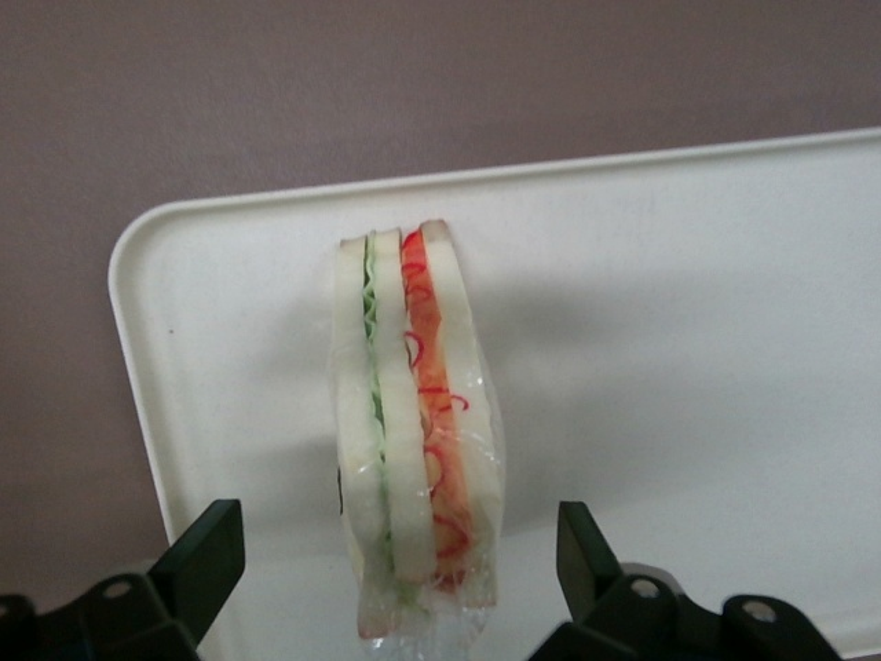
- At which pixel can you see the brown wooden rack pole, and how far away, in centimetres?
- not in view
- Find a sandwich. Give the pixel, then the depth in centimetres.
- (412, 427), 16 centimeters
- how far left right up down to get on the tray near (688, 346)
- right 13 centimeters / up 3 centimeters
